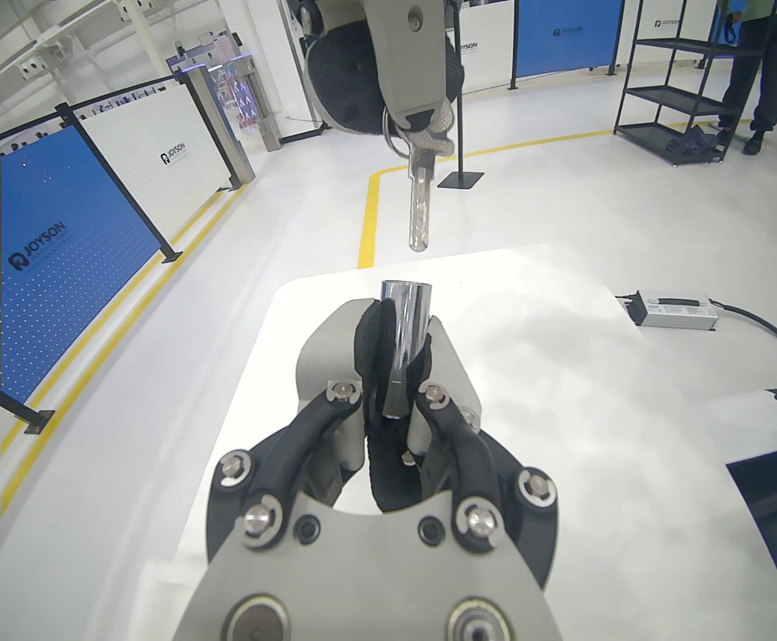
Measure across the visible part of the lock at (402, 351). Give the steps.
True size ≈ 4.8 cm
Edge pixels: (399, 418), (407, 281)
Apparent size = sqrt((407 - 399)^2 + (418 - 281)^2) = 137 px
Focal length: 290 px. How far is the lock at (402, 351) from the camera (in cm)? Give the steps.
Distance = focal length * true size / apparent size = 290 * 4.8 / 137 = 10.2 cm
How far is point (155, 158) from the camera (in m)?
2.337
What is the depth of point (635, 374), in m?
0.344
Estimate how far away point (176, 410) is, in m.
1.275
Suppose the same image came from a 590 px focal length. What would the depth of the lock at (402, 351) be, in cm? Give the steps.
Distance = focal length * true size / apparent size = 590 * 4.8 / 137 = 20.7 cm
